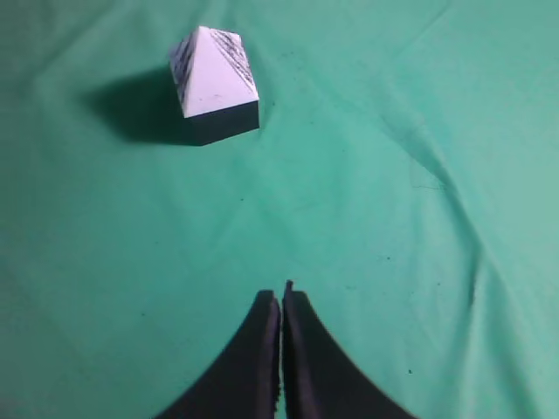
The point at (104, 168) has a depth from the camera of 38.1 cm.
Measured point to point, the point at (480, 135) and the cube located at (223, 122) are 24.5 cm apart.
The estimated depth of the point at (435, 358) from the camera is 35.0 cm.
The distance from the camera to the point at (296, 360) is 8.2 cm.
The pyramid located at (211, 78) lies at a distance from the point at (96, 403) of about 25.7 cm.
